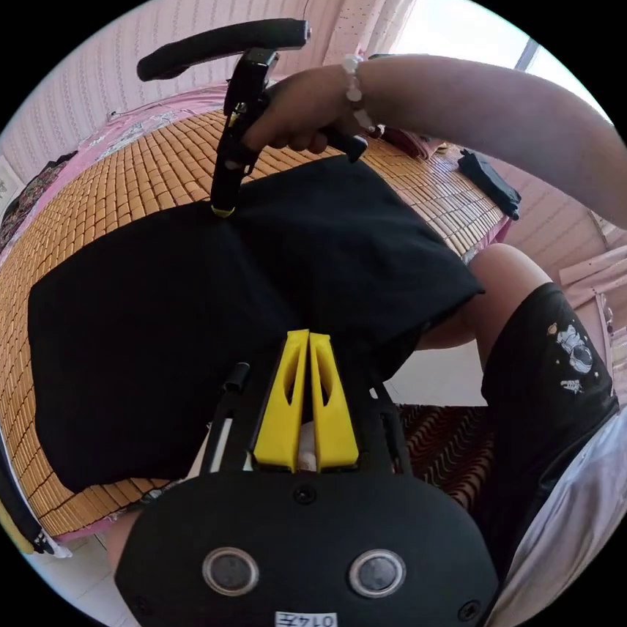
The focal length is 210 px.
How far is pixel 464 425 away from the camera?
0.776ft

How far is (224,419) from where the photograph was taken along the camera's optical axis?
0.067 meters

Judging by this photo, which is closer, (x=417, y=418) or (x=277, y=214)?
(x=277, y=214)

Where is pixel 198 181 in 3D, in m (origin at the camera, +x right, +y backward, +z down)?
(-0.172, -0.249, -0.203)

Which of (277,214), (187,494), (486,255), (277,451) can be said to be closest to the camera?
(187,494)

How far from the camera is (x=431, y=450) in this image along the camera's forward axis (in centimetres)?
24.4

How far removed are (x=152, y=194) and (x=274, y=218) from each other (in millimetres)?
226

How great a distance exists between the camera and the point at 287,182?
0.224m

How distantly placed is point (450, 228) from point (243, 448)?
0.386m

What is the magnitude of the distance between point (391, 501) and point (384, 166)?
0.464 m

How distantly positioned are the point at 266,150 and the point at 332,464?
0.439 meters

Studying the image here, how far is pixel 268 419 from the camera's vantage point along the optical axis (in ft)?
0.222

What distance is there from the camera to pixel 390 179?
0.312 m

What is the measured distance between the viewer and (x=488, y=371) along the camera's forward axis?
0.218 metres

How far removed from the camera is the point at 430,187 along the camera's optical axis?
0.337 meters

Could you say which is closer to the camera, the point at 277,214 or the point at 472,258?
the point at 277,214

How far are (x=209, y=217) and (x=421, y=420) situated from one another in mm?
468

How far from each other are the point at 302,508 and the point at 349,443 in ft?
0.092

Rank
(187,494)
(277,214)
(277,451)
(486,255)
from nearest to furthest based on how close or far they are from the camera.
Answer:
(187,494) → (277,451) → (277,214) → (486,255)

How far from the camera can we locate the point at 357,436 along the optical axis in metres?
0.063

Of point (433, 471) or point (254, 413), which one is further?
point (433, 471)

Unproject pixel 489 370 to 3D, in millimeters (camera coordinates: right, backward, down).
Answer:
(245, -217, 74)

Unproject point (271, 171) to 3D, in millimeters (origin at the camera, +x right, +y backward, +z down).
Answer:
(-63, -273, -218)
